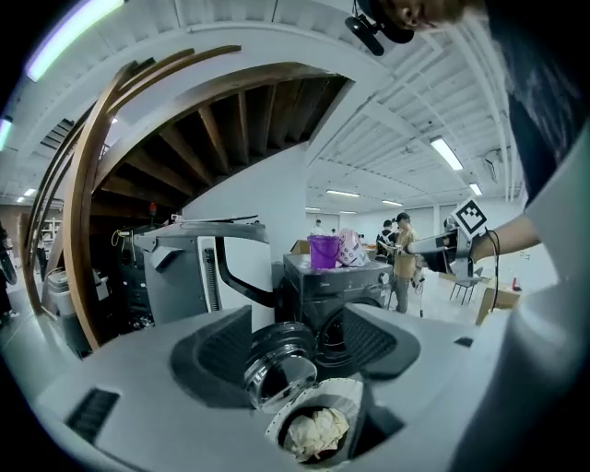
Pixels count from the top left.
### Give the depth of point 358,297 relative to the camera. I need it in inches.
Around 25.7 in.

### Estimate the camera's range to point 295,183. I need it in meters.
2.041 m, roughly.

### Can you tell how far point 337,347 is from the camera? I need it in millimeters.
The depth is 707 mm.

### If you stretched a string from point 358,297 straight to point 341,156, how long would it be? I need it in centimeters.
About 275.0 cm.

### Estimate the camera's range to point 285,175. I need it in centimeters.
It's 195.5 cm away.

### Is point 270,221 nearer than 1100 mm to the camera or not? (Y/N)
N.

